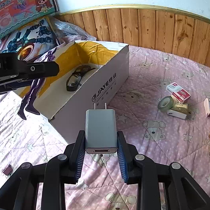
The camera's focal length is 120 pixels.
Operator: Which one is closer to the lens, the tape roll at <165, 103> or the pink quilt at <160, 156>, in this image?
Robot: pink quilt
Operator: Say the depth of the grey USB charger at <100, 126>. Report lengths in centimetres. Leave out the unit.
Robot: 11.4
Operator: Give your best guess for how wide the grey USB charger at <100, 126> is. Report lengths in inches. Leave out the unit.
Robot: 1.2
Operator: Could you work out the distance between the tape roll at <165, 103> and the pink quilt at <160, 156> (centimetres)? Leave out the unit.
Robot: 13.7
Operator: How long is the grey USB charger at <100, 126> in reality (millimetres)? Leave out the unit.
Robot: 45
